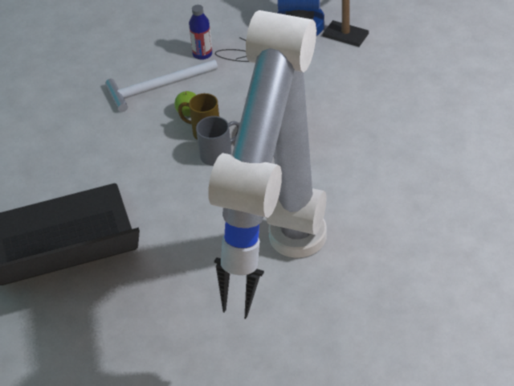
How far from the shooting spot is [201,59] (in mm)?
3266

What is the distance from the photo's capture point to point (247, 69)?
3229 millimetres

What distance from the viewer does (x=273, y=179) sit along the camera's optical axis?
2247 mm

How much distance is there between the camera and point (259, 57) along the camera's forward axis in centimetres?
231.0

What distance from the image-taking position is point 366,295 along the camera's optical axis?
267.7 cm

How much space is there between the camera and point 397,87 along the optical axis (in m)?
3.147

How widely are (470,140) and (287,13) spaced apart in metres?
0.635

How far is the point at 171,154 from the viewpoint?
3.020 m

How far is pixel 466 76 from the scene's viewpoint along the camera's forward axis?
124.43 inches

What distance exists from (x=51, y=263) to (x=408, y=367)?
2.649 feet

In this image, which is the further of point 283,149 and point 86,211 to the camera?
point 86,211

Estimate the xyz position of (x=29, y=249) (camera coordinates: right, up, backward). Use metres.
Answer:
(-0.526, -0.131, -2.811)

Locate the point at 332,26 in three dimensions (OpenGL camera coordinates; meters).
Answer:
(0.204, 0.451, -3.310)

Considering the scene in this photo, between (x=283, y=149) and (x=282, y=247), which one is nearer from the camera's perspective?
(x=283, y=149)

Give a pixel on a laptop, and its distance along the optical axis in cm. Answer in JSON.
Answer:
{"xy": [63, 231], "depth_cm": 284.4}

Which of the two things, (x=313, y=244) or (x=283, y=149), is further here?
(x=313, y=244)

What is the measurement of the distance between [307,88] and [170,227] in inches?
22.85

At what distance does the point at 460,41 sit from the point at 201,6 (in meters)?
0.700

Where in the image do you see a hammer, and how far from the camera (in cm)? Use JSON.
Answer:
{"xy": [154, 83], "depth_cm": 317.9}
